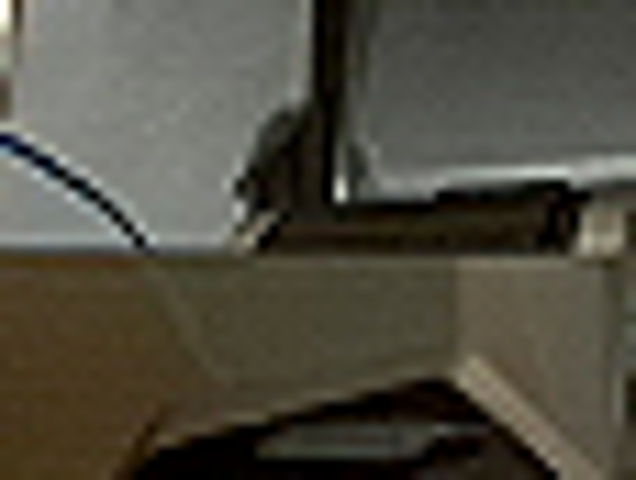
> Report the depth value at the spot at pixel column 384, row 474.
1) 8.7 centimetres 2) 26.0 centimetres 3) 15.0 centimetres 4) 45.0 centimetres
2)
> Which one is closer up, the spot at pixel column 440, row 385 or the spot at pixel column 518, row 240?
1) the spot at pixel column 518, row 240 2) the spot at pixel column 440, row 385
2)
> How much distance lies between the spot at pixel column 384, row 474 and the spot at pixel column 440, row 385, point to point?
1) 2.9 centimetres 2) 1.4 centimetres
1)
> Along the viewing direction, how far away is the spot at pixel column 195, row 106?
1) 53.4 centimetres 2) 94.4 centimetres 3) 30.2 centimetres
1)
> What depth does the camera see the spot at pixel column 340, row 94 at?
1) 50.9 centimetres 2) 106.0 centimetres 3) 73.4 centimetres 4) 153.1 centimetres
1)
